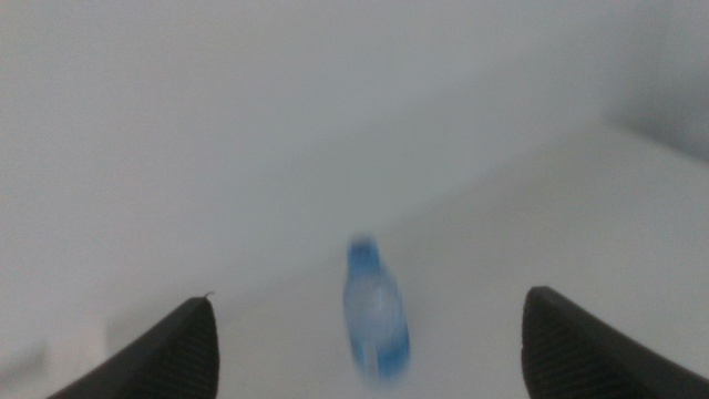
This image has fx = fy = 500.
Relative to the camera, the bottle @ (x=374, y=310) sits at a depth of 49.5 centimeters.
The point at (x=273, y=137) lies at roughly 59.0 centimeters from the camera.
The z-distance from the camera to the point at (x=681, y=146) is 91.9 centimeters.
The distance between the lens and the point at (x=218, y=87) is 52.9 centimeters.
Checking the point at (x=261, y=323) against the point at (x=648, y=302), the farther from the camera turns out to be the point at (x=261, y=323).
